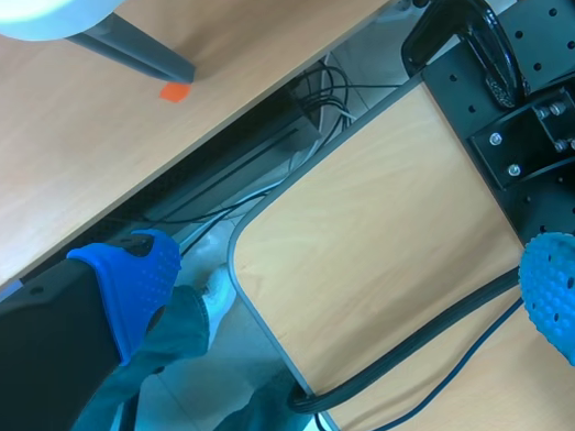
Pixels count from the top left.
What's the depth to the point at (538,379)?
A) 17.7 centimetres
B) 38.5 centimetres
B
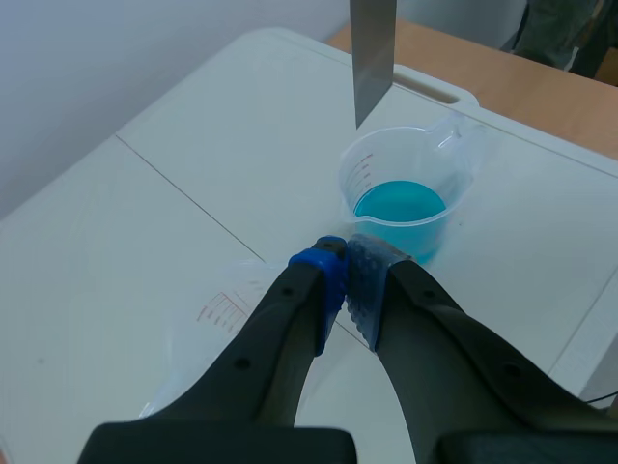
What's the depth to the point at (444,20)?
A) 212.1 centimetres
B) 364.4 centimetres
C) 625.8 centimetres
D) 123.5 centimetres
D
